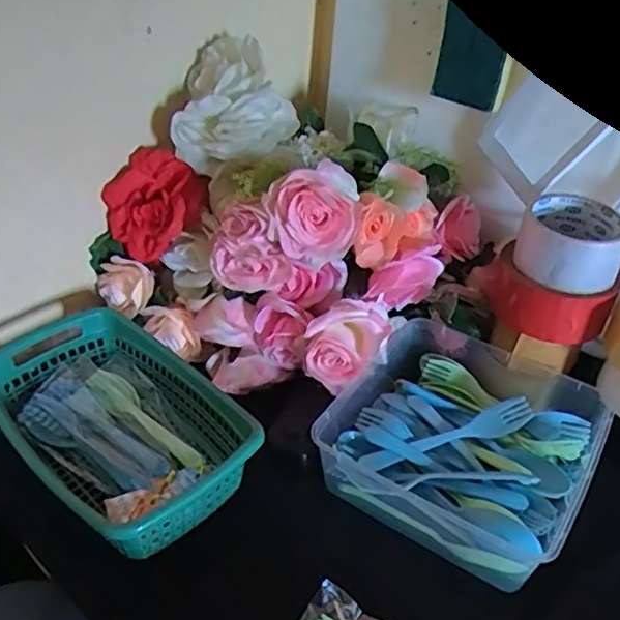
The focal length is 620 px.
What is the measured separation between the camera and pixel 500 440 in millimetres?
547

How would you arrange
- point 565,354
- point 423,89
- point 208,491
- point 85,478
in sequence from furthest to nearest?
point 423,89 > point 565,354 > point 85,478 > point 208,491

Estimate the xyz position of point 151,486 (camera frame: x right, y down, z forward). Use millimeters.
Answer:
(-127, 142, 499)

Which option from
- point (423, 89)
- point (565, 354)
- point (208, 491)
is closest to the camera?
point (208, 491)

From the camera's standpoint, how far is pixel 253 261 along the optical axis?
1.843 feet

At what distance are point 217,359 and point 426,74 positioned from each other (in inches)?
14.33

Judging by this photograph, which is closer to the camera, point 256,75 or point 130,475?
point 130,475

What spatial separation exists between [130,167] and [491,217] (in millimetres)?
381

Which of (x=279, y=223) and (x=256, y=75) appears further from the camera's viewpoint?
(x=256, y=75)

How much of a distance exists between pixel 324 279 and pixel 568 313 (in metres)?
0.223

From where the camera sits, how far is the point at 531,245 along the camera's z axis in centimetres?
53.8

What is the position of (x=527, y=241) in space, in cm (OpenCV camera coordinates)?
(19.0, -6.0, 54.6)

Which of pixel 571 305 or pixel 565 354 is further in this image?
pixel 565 354

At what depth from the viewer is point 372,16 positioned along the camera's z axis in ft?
2.357

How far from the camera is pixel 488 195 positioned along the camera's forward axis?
0.671m

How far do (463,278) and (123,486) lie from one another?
38.4 cm

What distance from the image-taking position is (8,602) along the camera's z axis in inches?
19.31

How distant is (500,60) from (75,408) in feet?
1.657

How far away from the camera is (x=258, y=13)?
713 mm

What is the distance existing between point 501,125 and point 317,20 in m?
0.286

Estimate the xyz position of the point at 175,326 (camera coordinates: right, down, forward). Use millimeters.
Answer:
(-138, 17, 638)

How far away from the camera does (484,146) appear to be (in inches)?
25.12

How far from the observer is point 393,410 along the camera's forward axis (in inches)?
22.15
